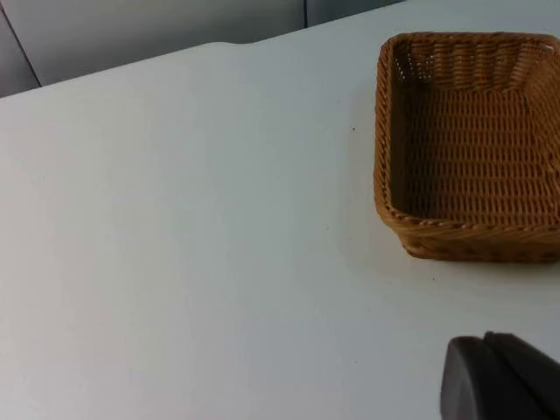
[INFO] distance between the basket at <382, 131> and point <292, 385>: 0.250 m.
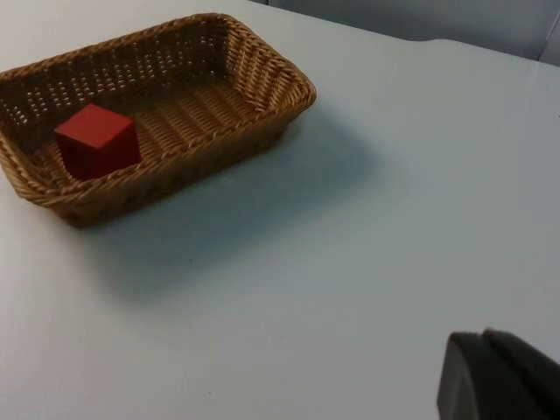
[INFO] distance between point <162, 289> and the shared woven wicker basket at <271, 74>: 0.265 m.
